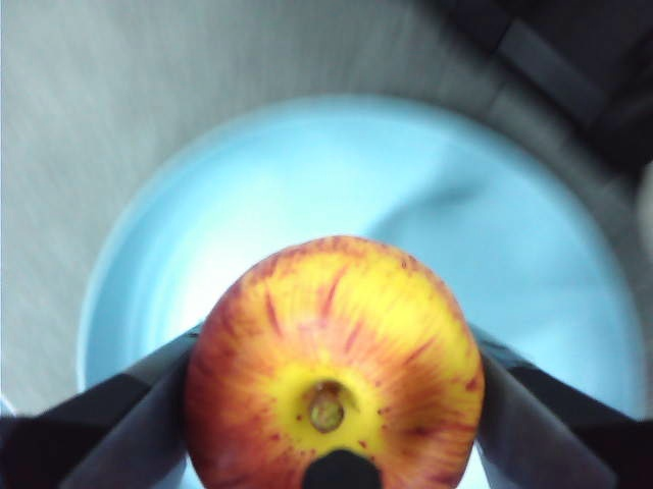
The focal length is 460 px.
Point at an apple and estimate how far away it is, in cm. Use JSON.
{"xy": [339, 346], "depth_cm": 8.8}
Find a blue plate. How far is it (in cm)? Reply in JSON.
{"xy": [409, 175], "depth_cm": 18.6}
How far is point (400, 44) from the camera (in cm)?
19.3
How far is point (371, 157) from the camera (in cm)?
18.6
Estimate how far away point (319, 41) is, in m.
0.197
